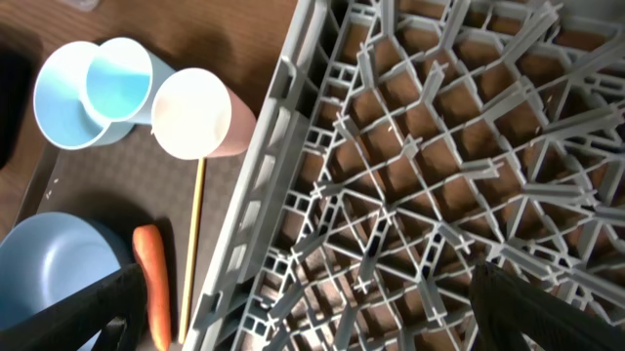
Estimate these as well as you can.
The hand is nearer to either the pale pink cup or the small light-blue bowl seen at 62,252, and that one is the pale pink cup.
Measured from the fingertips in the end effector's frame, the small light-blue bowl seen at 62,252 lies 31.4 cm to the left, 18.3 cm down and 24.5 cm forward.
